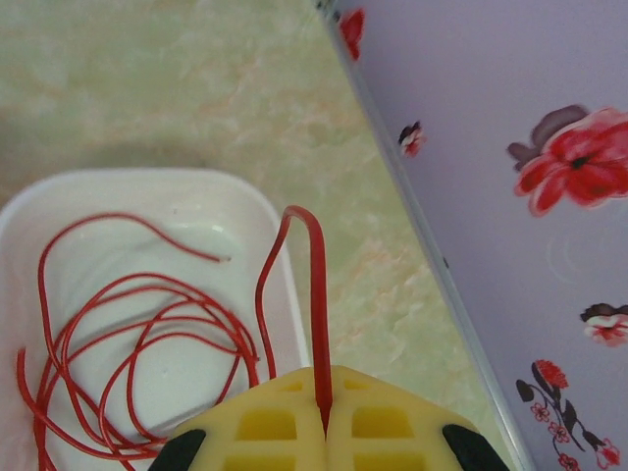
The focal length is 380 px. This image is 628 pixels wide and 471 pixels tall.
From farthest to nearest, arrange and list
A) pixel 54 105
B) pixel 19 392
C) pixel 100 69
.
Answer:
pixel 100 69, pixel 54 105, pixel 19 392

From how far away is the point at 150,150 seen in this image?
1.025 ft

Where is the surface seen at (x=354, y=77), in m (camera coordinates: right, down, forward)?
(0.045, -0.188, 0.450)

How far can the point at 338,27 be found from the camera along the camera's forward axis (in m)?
0.503

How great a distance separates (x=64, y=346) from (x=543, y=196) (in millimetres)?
391

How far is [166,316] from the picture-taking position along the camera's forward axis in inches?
10.71

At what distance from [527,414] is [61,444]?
1.378 ft

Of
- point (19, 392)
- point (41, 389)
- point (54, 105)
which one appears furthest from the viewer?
point (54, 105)

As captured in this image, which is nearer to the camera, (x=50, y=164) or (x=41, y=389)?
(x=41, y=389)

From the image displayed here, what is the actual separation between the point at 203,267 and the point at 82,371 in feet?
0.336

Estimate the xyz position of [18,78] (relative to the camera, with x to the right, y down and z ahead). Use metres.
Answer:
(-0.230, -0.121, 0.291)

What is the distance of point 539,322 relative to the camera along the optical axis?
1.211ft

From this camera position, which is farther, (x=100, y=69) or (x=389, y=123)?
(x=389, y=123)

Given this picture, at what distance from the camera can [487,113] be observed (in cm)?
36.7

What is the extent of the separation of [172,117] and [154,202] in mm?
102

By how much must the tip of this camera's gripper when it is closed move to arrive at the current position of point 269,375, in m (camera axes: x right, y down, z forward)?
(-0.037, 0.067, 0.190)

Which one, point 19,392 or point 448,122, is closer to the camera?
point 19,392

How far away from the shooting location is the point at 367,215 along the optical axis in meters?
0.375

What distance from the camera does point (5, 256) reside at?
20.2 cm

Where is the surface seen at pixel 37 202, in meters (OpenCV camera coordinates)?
(-0.159, -0.019, 0.216)

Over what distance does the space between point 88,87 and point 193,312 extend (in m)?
0.205

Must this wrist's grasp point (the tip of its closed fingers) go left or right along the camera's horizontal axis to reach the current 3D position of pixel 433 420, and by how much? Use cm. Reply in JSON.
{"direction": "right", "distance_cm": 1.8}

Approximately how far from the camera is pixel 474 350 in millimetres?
376

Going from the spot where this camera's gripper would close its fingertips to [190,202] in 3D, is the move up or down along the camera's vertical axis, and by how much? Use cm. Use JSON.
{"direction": "up", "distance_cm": 6.1}

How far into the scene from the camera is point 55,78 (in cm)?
30.2

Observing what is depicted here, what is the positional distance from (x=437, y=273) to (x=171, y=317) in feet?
0.839

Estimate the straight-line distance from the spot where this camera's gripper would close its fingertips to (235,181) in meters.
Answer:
0.191
